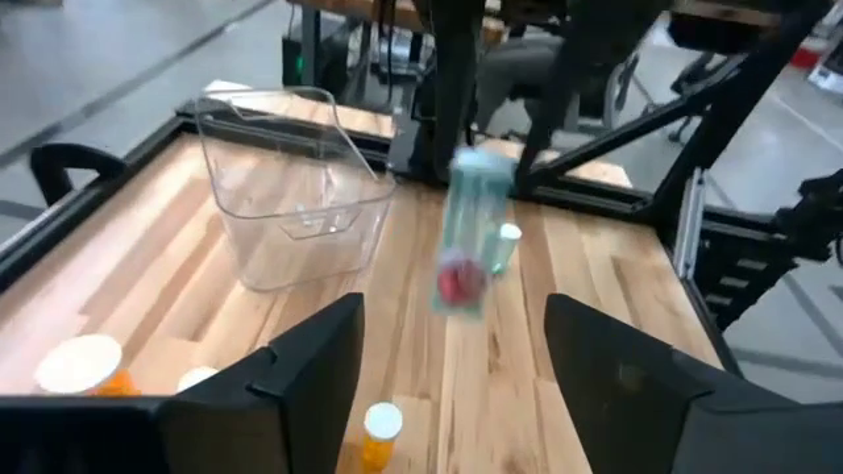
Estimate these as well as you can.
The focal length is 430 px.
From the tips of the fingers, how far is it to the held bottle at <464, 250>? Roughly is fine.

67 mm.

